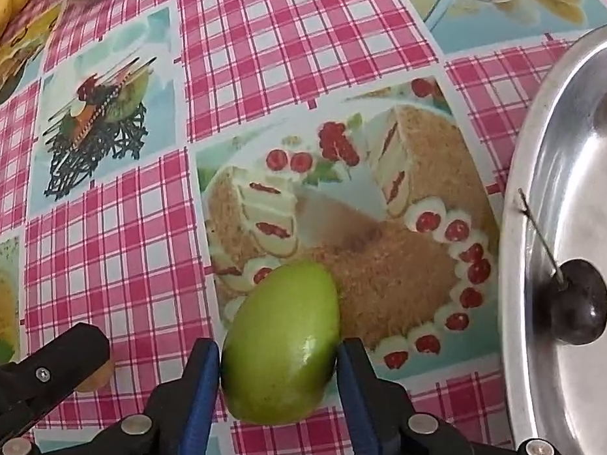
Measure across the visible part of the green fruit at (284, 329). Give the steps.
Physical size: about 5.5 cm
Opposite edges: (263, 424), (300, 261)
Apparent size = sqrt((300 - 263)^2 + (424 - 261)^2) = 167 px
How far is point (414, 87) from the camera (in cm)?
15.4
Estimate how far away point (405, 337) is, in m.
0.133
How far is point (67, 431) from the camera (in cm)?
16.9
